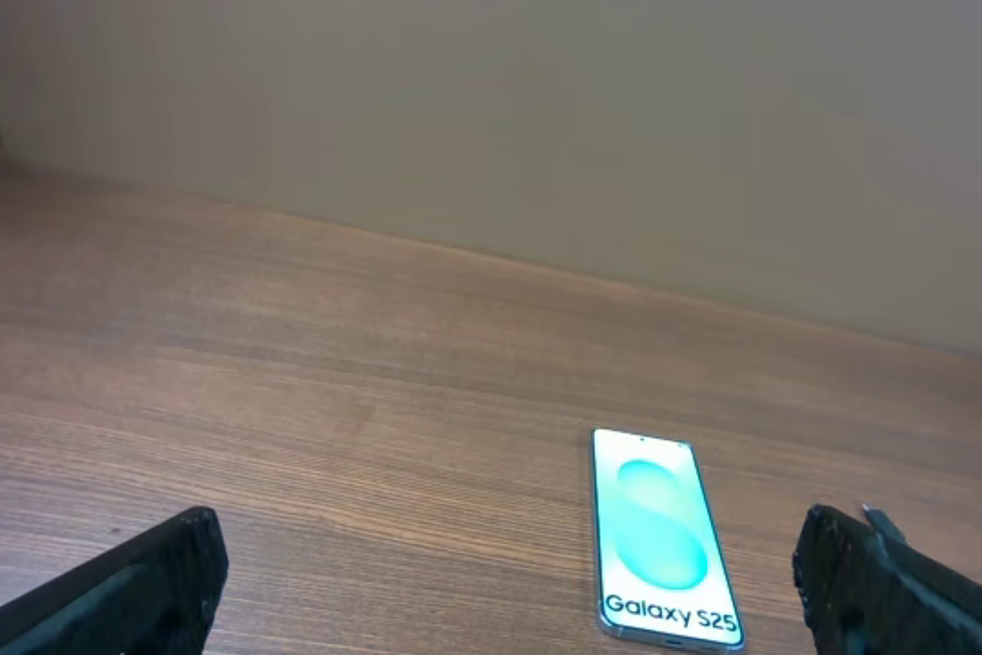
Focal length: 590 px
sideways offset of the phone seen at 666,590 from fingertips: 7.5 cm right
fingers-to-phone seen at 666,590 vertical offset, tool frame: 17.3 cm down
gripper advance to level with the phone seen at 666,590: 13.5 cm
